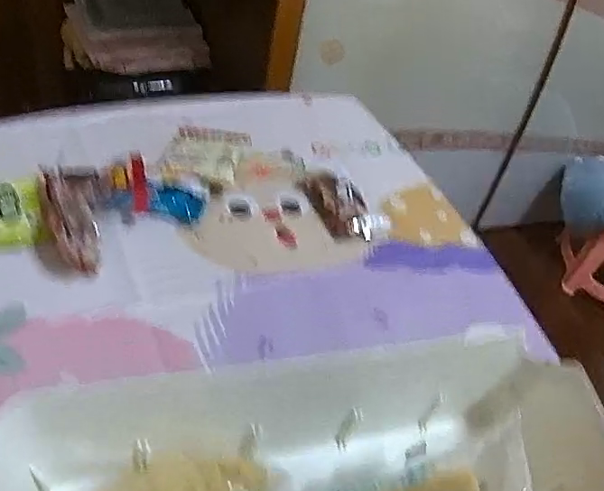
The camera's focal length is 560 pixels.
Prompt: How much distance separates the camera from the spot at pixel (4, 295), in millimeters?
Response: 339 mm.

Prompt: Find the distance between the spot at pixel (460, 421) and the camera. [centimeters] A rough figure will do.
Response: 35 cm.

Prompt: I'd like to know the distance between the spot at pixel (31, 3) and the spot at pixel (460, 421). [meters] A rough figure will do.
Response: 1.40 m.

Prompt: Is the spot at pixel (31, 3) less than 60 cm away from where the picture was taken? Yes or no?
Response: No.

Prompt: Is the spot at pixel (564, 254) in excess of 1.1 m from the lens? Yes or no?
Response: Yes.

